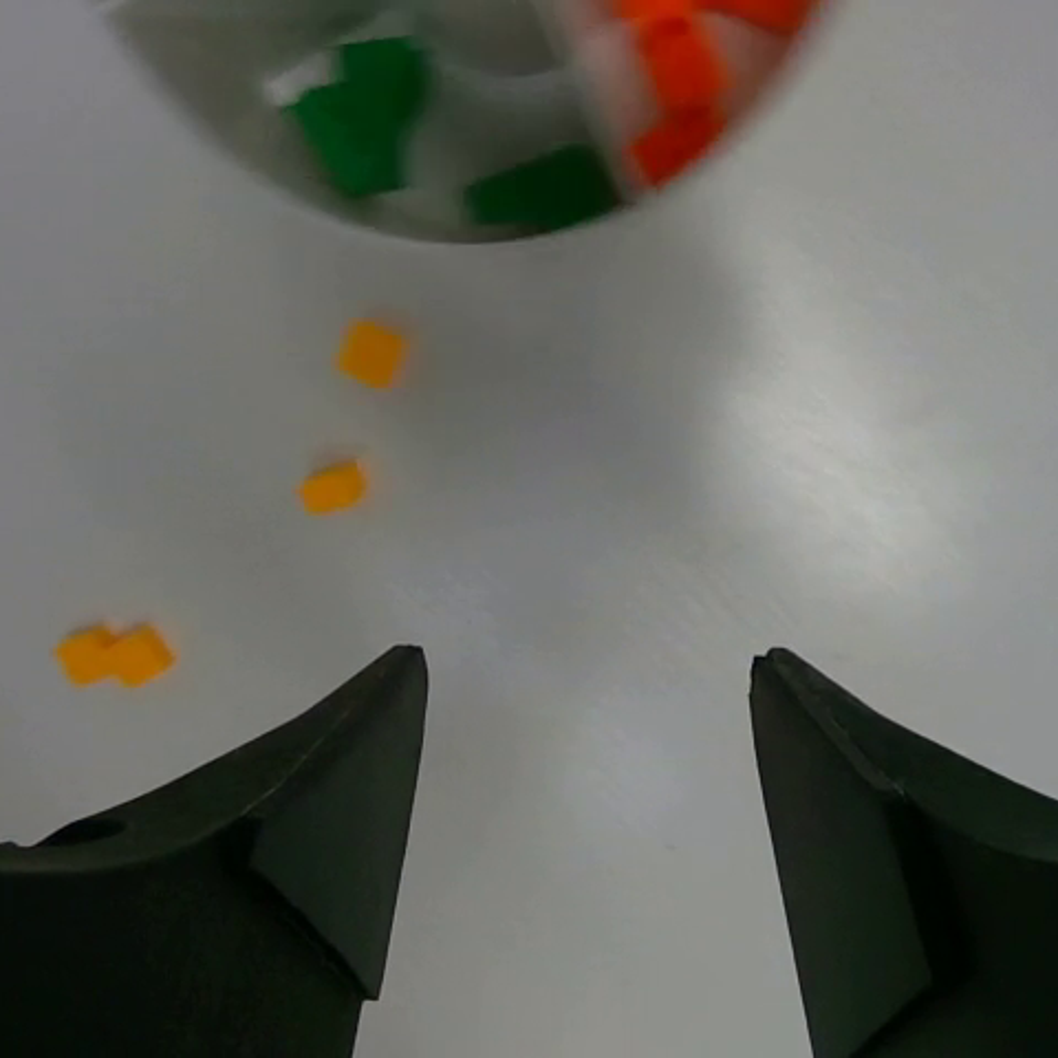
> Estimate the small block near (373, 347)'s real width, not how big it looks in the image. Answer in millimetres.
18 millimetres
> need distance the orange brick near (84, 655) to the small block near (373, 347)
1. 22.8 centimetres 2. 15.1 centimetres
2
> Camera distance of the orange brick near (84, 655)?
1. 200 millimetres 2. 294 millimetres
2
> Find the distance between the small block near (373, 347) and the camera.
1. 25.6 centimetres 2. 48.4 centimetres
1
